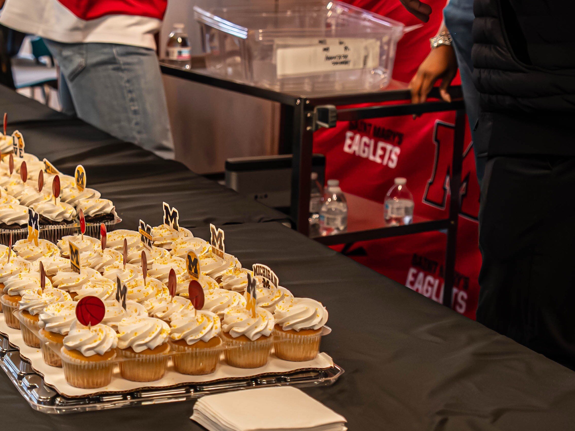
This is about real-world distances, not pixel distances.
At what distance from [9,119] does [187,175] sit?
73 cm

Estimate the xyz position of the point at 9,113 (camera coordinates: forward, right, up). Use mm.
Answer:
(2885, -748, 281)

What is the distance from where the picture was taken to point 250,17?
3308 millimetres

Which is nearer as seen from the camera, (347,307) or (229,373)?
(229,373)

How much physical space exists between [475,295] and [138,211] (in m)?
1.68

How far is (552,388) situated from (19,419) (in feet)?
2.04

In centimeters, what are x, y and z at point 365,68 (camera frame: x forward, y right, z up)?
(310, 20, 40)

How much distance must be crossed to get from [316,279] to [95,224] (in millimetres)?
439

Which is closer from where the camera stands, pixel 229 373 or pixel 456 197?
pixel 229 373

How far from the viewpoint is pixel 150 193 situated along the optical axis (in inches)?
85.8

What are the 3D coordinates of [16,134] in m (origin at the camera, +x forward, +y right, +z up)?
(2.27, -0.57, 0.18)

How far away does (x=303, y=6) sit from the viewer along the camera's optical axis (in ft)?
11.4

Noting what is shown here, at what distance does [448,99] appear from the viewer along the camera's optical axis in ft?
9.67

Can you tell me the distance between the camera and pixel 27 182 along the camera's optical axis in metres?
2.03

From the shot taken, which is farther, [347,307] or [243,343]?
[347,307]

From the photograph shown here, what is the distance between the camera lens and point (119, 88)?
2.86 m

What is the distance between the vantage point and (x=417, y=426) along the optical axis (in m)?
1.21

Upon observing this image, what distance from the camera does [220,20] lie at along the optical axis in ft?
10.7

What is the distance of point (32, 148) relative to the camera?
2.52 metres

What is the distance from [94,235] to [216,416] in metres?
0.81

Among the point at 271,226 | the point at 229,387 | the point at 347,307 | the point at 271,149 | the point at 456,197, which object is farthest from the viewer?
the point at 271,149

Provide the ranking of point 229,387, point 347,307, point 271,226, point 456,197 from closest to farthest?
point 229,387 → point 347,307 → point 271,226 → point 456,197

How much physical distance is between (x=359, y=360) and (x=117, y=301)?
0.31 meters
